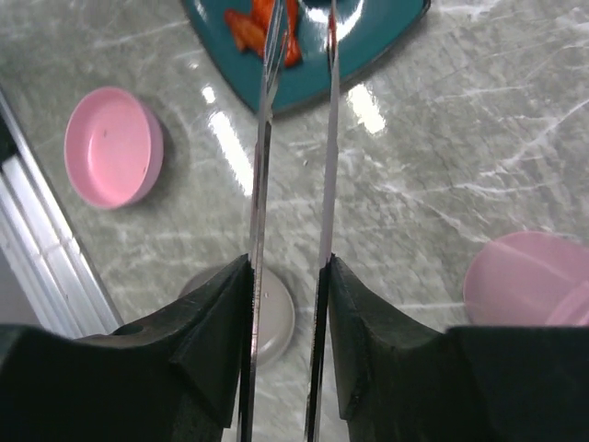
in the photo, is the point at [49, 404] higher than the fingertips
no
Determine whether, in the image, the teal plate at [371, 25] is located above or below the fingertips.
above
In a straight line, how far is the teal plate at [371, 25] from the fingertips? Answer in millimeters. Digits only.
239
